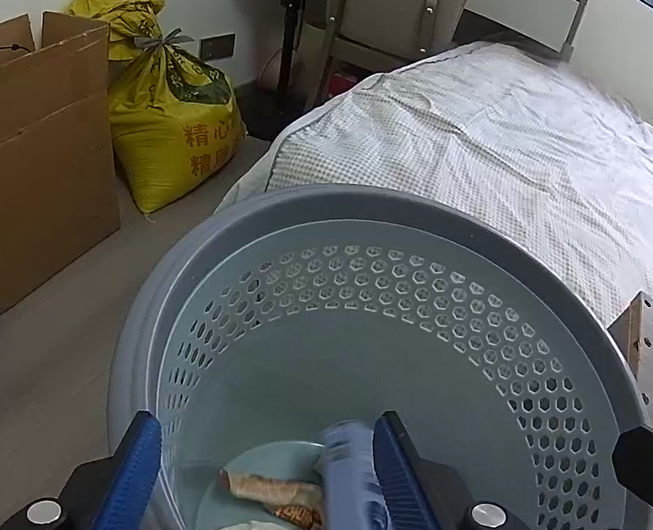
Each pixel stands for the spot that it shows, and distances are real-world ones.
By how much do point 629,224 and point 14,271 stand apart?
1.150m

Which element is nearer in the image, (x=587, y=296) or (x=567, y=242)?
(x=587, y=296)

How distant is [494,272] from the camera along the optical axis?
0.275m

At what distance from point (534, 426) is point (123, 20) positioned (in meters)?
1.131

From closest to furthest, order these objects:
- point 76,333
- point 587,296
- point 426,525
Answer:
point 426,525 → point 587,296 → point 76,333

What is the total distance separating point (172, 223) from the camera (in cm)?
115.3

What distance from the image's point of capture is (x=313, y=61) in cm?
140.3

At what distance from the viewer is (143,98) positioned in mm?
1082

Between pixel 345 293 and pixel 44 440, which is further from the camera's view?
pixel 44 440

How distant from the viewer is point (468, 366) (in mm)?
307

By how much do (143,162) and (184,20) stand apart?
50.9 centimetres

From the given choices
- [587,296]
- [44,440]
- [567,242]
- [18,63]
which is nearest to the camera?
[587,296]

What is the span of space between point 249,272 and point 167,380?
0.078m

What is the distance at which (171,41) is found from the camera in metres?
1.043

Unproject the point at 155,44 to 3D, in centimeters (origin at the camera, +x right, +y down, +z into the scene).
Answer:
(-40.8, -57.1, 101.4)

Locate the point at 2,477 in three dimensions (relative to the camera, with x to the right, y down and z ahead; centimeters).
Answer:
(-56.7, 36.6, 60.1)

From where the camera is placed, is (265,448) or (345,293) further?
(265,448)

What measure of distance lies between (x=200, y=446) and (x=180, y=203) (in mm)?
1038

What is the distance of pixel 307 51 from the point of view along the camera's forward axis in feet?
4.586

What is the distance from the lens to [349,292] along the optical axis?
0.978 ft

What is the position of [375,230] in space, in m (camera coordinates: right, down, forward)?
(0.029, -0.021, 0.271)

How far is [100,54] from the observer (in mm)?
740

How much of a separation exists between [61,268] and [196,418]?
90.0cm
